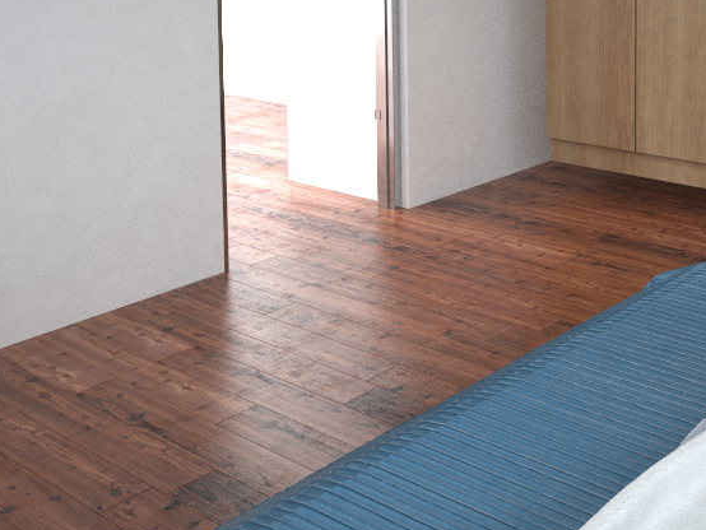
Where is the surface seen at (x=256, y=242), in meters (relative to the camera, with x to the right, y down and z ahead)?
(-0.35, -0.09, 4.26)

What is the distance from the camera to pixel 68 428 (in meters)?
2.95

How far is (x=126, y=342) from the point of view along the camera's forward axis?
3.44 meters

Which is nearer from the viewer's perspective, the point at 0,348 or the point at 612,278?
the point at 0,348

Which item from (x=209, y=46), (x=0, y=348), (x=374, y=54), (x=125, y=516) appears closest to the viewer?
(x=125, y=516)

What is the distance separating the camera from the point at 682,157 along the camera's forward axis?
4303mm

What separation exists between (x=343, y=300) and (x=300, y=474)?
1.05 m

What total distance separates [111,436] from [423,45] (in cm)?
217

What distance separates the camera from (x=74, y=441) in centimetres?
289

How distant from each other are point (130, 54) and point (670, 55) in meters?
2.07

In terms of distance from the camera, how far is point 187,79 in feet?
12.0

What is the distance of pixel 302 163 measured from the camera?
197 inches

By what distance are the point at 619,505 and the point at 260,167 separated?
3778 mm

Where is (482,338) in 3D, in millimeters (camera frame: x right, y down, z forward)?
(375, 206, 3354)

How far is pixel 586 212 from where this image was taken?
448 centimetres

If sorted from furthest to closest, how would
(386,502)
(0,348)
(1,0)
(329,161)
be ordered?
(329,161)
(0,348)
(1,0)
(386,502)

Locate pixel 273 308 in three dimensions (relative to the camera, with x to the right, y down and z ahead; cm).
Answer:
(-24, 13, 363)

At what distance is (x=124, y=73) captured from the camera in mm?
3485

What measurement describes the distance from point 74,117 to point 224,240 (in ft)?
2.58

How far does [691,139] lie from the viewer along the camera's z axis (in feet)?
14.0

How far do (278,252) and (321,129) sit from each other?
903 mm

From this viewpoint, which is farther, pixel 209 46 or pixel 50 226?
pixel 209 46
